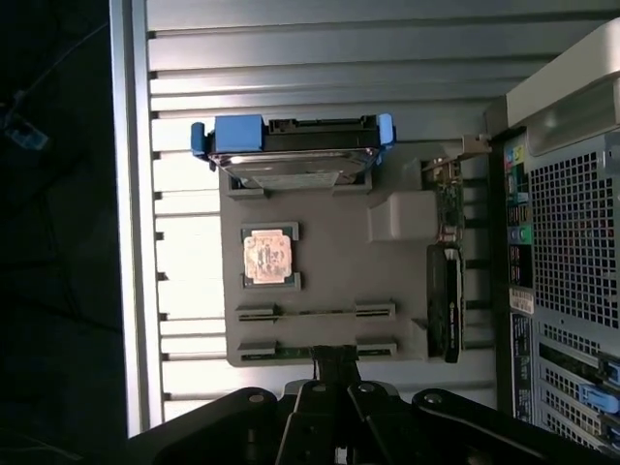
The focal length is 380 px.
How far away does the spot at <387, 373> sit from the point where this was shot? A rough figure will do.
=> 37 centimeters
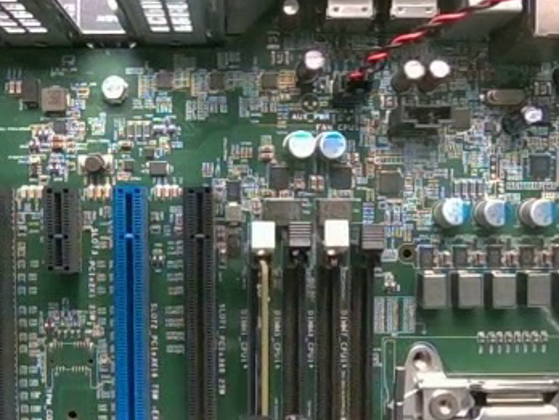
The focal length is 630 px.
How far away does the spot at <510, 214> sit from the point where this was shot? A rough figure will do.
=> 20 centimeters
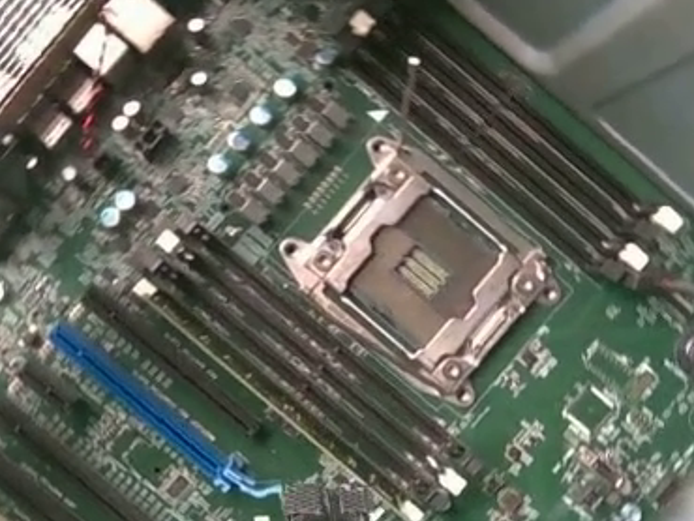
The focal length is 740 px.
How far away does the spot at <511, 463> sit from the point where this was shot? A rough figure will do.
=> 32 centimeters
